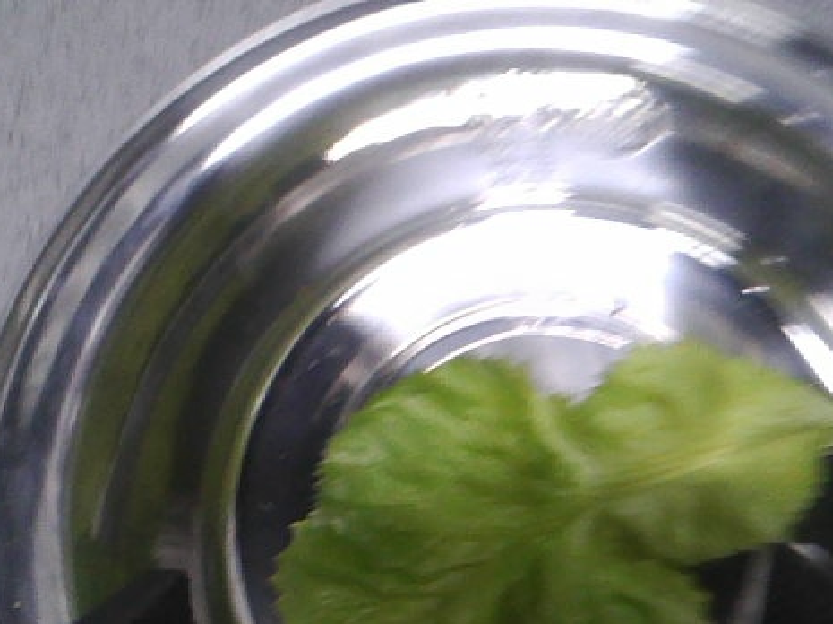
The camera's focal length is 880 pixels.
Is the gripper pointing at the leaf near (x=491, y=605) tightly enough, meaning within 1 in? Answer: no
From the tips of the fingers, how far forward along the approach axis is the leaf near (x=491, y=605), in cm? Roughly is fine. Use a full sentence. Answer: Ignoring sideways offset, the leaf near (x=491, y=605) is ahead of the fingertips along the approach axis by 10 cm.
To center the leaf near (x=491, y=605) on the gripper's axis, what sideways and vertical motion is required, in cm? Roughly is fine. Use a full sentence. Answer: To line the gripper up with the leaf near (x=491, y=605) in its own frame, it should move 1 cm right and 7 cm down.
